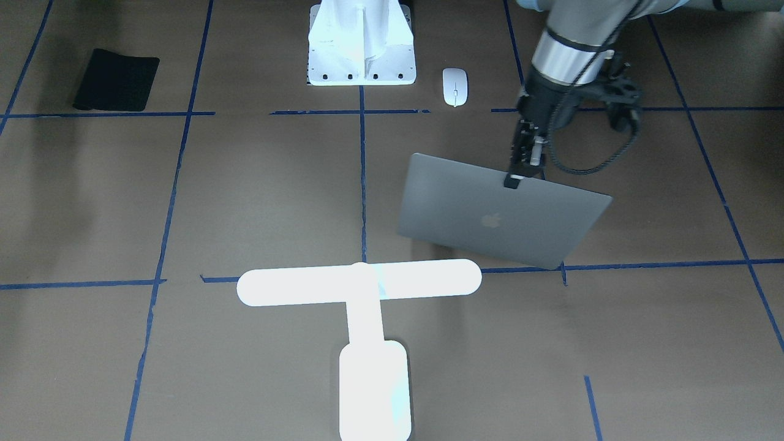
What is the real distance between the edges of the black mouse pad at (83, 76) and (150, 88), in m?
0.15
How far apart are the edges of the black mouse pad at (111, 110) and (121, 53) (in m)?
0.16
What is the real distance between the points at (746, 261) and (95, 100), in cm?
147.0
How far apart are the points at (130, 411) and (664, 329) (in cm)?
98.3
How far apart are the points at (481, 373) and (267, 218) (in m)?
0.52
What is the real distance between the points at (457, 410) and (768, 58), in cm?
123.8
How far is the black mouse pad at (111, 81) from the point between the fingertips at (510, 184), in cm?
95.6
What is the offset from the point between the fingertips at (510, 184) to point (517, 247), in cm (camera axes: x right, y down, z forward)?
4.2, 10.1, 10.4
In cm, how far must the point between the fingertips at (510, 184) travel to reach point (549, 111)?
15.4
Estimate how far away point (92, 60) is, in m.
1.01
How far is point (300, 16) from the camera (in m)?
1.12
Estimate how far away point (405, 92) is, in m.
1.03
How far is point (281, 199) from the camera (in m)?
0.89
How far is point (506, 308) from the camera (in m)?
0.82
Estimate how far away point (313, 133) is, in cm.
97.1
